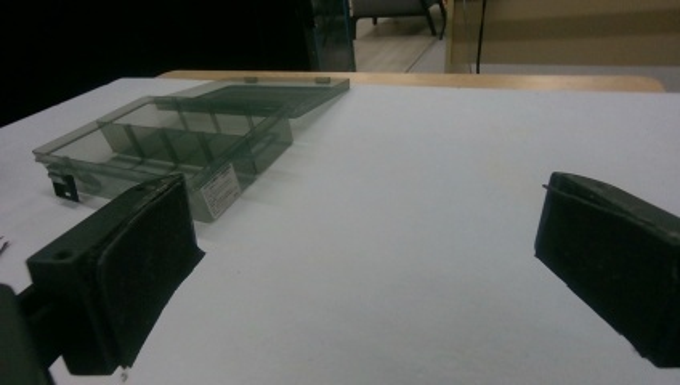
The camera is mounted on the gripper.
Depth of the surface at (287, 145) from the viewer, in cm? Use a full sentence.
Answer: The camera sees the surface at (287, 145) at a depth of 33.6 cm.
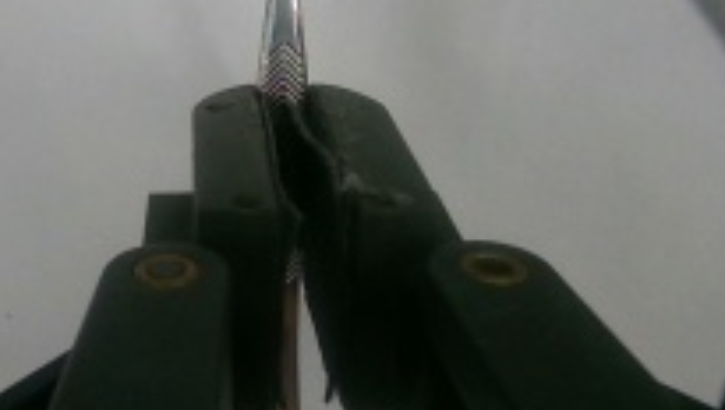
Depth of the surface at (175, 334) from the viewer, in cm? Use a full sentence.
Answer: The camera sees the surface at (175, 334) at a depth of 6.5 cm.
